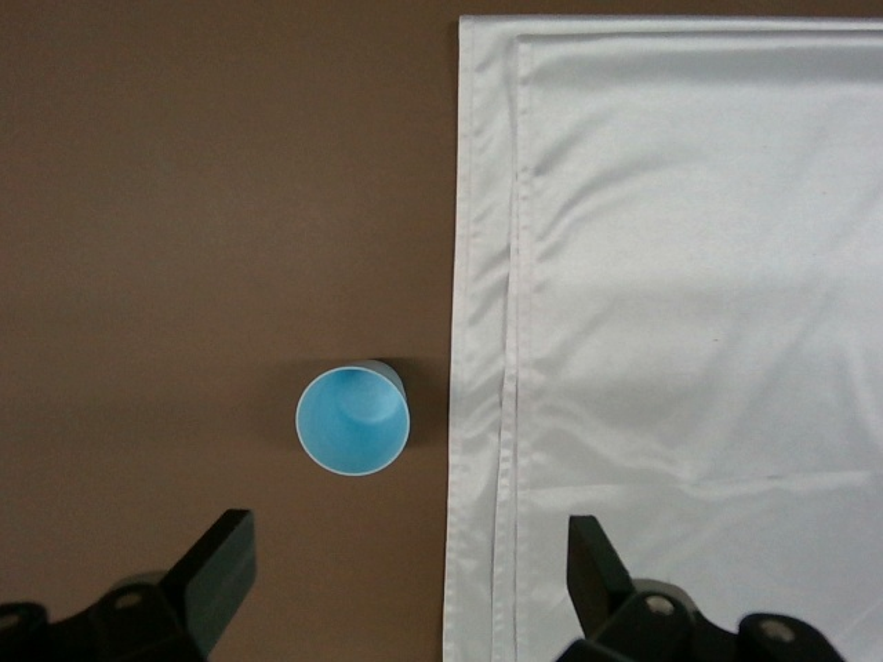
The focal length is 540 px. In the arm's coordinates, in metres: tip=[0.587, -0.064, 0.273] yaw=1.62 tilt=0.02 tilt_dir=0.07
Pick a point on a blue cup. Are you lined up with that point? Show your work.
Blue cup: pixel (353, 419)
Where the gripper would land: (433, 377)
Gap right in the picture ≈ -0.067 m
Gap up in the picture ≈ -0.035 m
Picture right, in the arm's axes = (cos(yaw), sin(yaw)) = (cos(1.62), sin(1.62)) = (-0.049, 0.999)
Picture up, in the arm's axes = (-sin(yaw), cos(yaw)) = (-0.999, -0.049)
Move = gap right · picture right + gap up · picture up = -0.067 · (-0.049, 0.999) + (-0.035) · (-0.999, -0.049) = (0.038, -0.065) m
Target = tip + move = (0.587, -0.064) + (0.038, -0.065) = (0.625, -0.129) m
Distance to move = √(0.038² + (-0.065)²) = 0.075 m
Lined up (within 0.02 m)? 0.075 ≥ 0.02, so no
